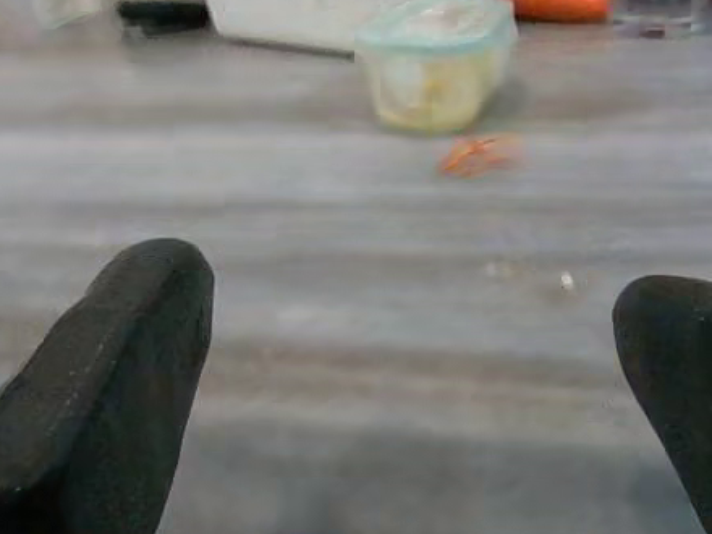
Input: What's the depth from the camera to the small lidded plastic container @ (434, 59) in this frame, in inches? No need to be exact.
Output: 11 inches.
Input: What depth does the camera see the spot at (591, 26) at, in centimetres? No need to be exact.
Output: 39 centimetres.
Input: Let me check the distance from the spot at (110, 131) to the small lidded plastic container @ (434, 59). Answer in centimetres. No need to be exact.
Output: 15 centimetres.
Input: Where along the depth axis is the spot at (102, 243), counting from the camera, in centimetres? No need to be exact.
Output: 22 centimetres.
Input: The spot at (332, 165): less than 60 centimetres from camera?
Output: Yes.
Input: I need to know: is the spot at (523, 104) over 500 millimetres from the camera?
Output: No.
